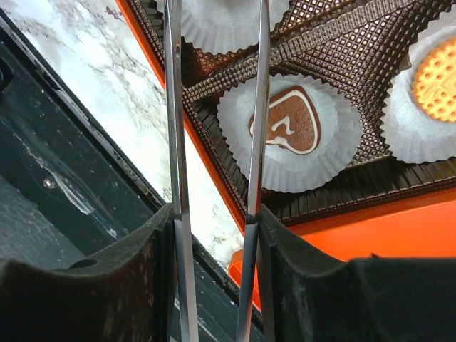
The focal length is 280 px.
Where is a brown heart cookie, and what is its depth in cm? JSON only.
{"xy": [293, 122], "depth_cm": 18.9}
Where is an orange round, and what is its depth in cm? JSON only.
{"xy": [434, 82], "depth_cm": 15.9}
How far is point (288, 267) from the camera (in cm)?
6.6
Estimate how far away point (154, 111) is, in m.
0.226
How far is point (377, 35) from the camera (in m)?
0.161
